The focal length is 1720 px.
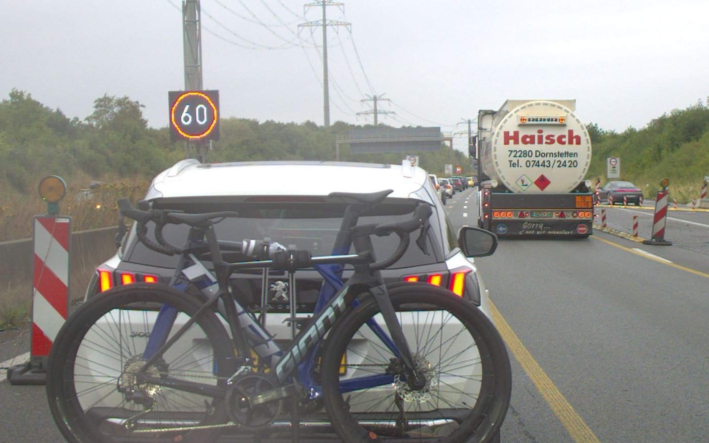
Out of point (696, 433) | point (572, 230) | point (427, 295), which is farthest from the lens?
point (572, 230)

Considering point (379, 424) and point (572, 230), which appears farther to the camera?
point (572, 230)

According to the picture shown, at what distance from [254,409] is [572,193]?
3465 cm

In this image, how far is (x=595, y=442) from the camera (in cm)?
988

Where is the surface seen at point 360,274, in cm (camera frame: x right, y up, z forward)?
(2, -18, 606)

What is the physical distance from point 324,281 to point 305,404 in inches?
18.8

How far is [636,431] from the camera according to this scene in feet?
33.3

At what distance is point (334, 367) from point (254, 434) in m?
0.44

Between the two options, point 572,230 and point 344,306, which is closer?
point 344,306

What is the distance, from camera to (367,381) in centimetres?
653

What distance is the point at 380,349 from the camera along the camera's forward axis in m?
6.66

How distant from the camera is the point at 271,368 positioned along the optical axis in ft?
21.3

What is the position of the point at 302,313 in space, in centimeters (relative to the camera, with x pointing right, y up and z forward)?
(-20, -34, 646)

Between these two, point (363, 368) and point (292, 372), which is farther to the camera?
point (363, 368)

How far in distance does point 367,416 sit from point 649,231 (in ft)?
114

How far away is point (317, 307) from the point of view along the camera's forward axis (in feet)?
21.8

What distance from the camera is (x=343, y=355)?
19.7 ft

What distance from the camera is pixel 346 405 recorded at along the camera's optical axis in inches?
241

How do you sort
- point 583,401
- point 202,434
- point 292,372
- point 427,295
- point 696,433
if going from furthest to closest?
point 583,401
point 696,433
point 427,295
point 202,434
point 292,372

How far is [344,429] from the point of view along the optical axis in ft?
19.8

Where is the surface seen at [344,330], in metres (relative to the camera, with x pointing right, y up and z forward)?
(-0.03, -0.38, 6.02)

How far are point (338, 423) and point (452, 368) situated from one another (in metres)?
0.59

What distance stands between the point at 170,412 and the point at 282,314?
1.96 feet
